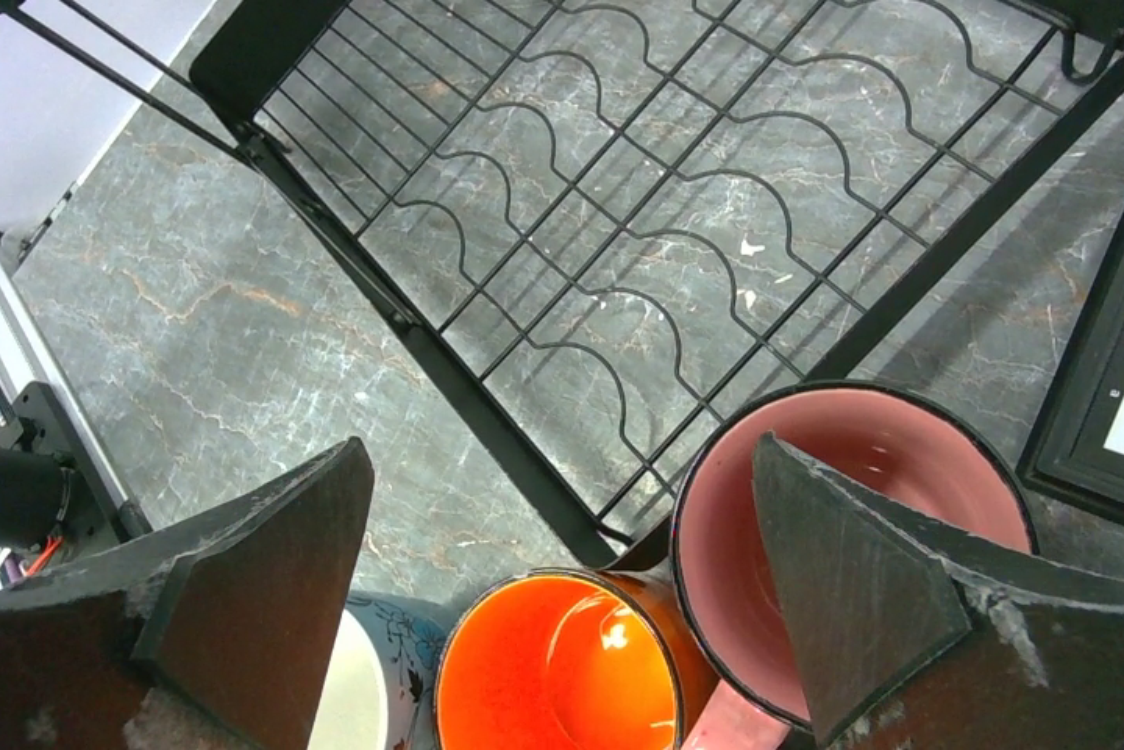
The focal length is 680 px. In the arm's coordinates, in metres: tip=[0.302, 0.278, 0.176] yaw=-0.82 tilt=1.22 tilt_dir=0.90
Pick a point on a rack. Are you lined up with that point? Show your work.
Rack: at (640, 196)
Where the gripper would land if lowered vertically: (702, 520)
Error right in the image ≈ -0.020 m
Error up in the image ≈ 0.162 m
Image right, in the arm's axes = (cos(yaw), sin(yaw)) = (cos(-0.82), sin(-0.82)) = (0.682, -0.731)
Image up, in the arm's axes = (-sin(yaw), cos(yaw)) = (0.731, 0.682)
Move = error right · image right + error up · image up = -0.020 · (0.682, -0.731) + 0.162 · (0.731, 0.682) = (0.105, 0.125) m
New position = tip + move = (0.302, 0.278) + (0.105, 0.125) = (0.407, 0.403) m
Length of the move = √(0.105² + 0.125²) = 0.163 m
Lined up (within 0.02 m)? 0.163 ≥ 0.02, so no
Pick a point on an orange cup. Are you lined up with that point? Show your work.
Orange cup: at (576, 672)
Where the gripper would land if lowered vertically: (702, 520)
Error right in the image ≈ -0.051 m
Error up in the image ≈ -0.062 m
Image right, in the arm's axes = (cos(yaw), sin(yaw)) = (cos(-0.82), sin(-0.82)) = (0.682, -0.731)
Image up, in the arm's axes = (-sin(yaw), cos(yaw)) = (0.731, 0.682)
Move = error right · image right + error up · image up = -0.051 · (0.682, -0.731) + (-0.062) · (0.731, 0.682) = (-0.080, -0.005) m
New position = tip + move = (0.302, 0.278) + (-0.080, -0.005) = (0.222, 0.273) m
Length of the move = √((-0.080)² + (-0.005)²) = 0.080 m
Lined up (within 0.02 m)? 0.080 ≥ 0.02, so no
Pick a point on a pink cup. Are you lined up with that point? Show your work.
Pink cup: at (884, 436)
Where the gripper would land if lowered vertically: (702, 520)
Error right in the image ≈ 0.069 m
Error up in the image ≈ 0.009 m
Image right, in the arm's axes = (cos(yaw), sin(yaw)) = (cos(-0.82), sin(-0.82)) = (0.682, -0.731)
Image up, in the arm's axes = (-sin(yaw), cos(yaw)) = (0.731, 0.682)
Move = error right · image right + error up · image up = 0.069 · (0.682, -0.731) + 0.009 · (0.731, 0.682) = (0.054, -0.044) m
New position = tip + move = (0.302, 0.278) + (0.054, -0.044) = (0.356, 0.234) m
Length of the move = √(0.054² + (-0.044)²) = 0.070 m
Lined up (within 0.02 m)? 0.070 ≥ 0.02, so no
